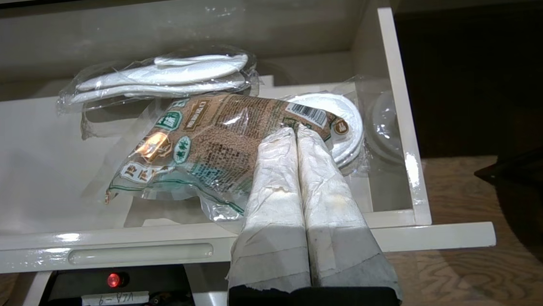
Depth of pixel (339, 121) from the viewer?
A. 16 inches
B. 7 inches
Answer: A. 16 inches
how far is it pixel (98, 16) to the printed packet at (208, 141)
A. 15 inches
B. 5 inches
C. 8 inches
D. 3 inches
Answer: C. 8 inches
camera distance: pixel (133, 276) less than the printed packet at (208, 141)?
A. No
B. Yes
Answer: A. No
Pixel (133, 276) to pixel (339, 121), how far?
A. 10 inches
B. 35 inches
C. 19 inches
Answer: C. 19 inches
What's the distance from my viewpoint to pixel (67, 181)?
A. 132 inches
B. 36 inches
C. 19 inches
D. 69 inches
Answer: C. 19 inches
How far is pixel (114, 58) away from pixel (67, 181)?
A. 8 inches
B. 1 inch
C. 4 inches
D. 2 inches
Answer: A. 8 inches
